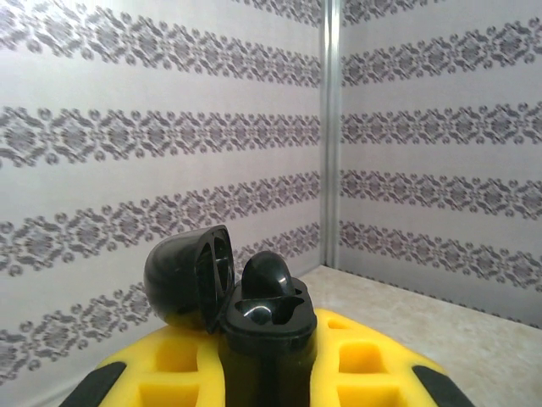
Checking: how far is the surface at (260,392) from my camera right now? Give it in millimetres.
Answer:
69
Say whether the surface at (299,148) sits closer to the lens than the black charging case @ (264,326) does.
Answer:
no
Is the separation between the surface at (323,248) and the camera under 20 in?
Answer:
no
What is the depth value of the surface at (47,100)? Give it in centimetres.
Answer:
41.4
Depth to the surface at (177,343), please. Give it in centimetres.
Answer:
7.3
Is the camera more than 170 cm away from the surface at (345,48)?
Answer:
no
